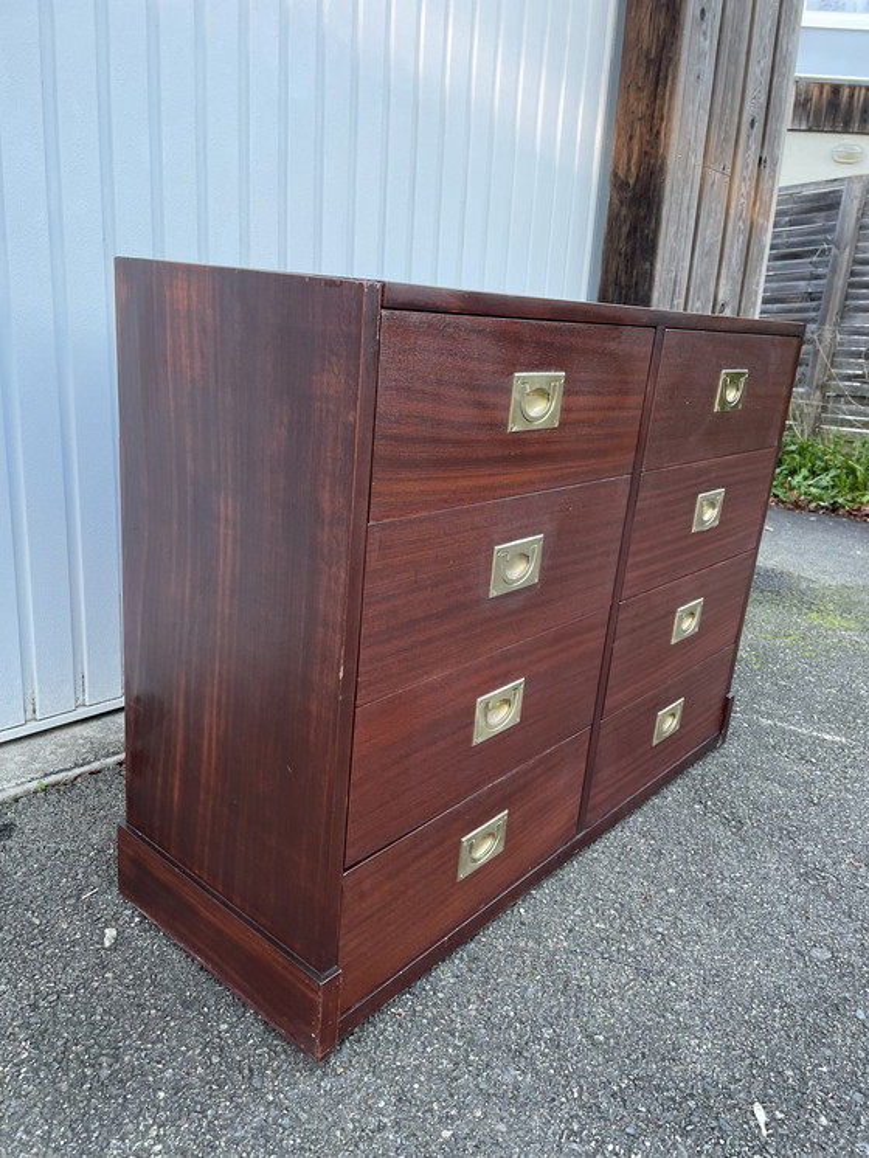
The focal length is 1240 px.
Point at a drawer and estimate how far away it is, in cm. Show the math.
Position in the image: (477, 407)
Edge pixels: (374, 432), (644, 382)
Size in the image = sqrt((644 - 374)^2 + (432 - 382)^2) = 275 px
Physical size: about 26.7 cm
Depth = focal length * physical size / size in the image = 1240 * 26.7 / 275 = 120.4 cm
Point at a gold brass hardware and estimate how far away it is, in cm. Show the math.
Position in the image: (498, 710)
Edge pixels: (474, 742), (523, 676)
Size in the image = sqrt((523 - 474)^2 + (742 - 676)^2) = 82 px
Physical size: about 9.2 cm
Depth = focal length * physical size / size in the image = 1240 * 9.2 / 82 = 139.1 cm
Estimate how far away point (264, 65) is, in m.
1.668
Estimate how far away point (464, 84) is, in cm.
194.1
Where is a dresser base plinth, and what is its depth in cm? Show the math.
Position in the image: (230, 947)
Edge pixels: (118, 848), (335, 1040)
Size in the image = sqrt((335 - 118)^2 + (1040 - 848)^2) = 290 px
Physical size: about 31.0 cm
Depth = focal length * physical size / size in the image = 1240 * 31.0 / 290 = 132.6 cm
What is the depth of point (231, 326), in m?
1.163
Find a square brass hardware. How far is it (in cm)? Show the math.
Position in the image: (481, 845)
Edge pixels: (457, 879), (508, 809)
Size in the image = sqrt((508 - 457)^2 + (879 - 809)^2) = 87 px
Physical size: about 9.9 cm
Depth = focal length * physical size / size in the image = 1240 * 9.9 / 87 = 141.1 cm
